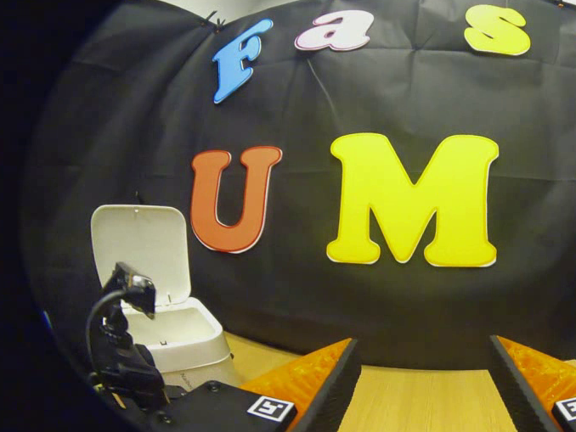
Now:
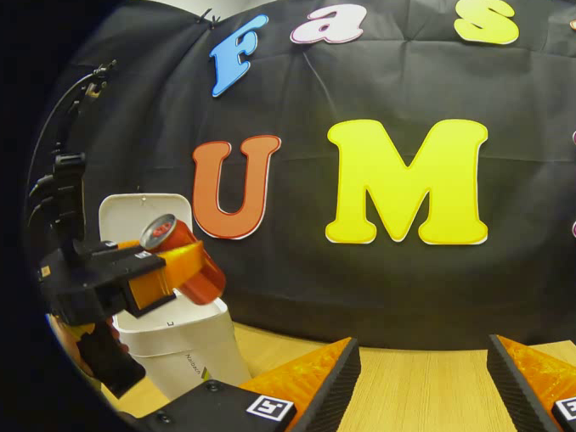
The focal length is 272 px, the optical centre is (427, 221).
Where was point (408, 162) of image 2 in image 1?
[414, 179]
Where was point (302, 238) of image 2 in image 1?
[303, 256]
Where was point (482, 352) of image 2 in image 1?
[485, 371]
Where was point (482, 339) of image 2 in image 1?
[487, 361]
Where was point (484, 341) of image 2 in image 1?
[489, 362]
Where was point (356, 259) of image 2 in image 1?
[358, 278]
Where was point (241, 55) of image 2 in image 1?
[244, 61]
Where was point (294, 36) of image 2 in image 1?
[299, 43]
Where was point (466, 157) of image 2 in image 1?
[476, 175]
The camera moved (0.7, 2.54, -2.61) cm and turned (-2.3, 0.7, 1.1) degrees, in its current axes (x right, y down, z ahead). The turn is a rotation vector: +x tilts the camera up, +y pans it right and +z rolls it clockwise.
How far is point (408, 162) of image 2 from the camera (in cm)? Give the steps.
Match in image 1: (414, 179)
Lens distortion: too large to triangulate
Estimated depth ≈ 59.5 cm
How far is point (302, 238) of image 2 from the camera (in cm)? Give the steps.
Match in image 1: (303, 256)
Lens distortion: too large to triangulate
Estimated depth ≈ 60.7 cm
